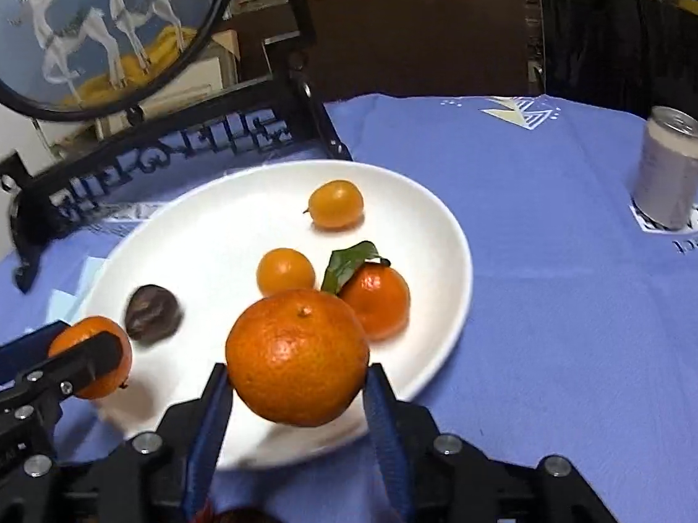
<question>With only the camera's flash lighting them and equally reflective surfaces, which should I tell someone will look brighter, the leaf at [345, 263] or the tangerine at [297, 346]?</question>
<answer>The tangerine.</answer>
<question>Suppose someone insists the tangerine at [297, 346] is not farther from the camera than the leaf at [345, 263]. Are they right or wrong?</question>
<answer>Right.</answer>
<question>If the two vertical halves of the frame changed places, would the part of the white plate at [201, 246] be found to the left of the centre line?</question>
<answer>No.</answer>
